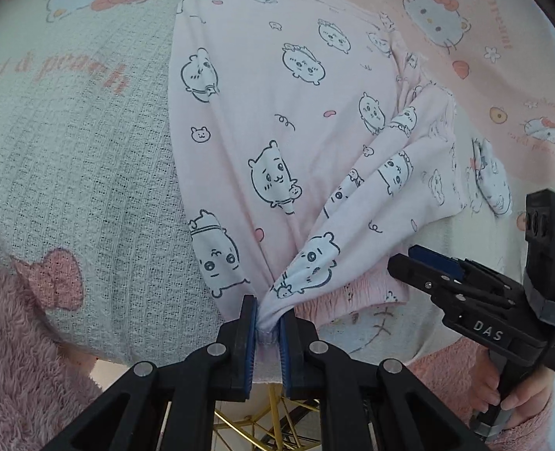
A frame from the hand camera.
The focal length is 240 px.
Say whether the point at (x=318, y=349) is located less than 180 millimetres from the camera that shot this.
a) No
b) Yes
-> b
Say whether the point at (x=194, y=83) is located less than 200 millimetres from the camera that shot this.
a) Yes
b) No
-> a
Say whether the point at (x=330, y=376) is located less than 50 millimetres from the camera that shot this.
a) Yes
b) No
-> b
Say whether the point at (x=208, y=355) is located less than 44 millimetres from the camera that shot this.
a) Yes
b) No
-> b
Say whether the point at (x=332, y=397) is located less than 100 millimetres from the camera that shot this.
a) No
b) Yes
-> b
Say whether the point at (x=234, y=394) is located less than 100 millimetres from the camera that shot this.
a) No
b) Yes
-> b
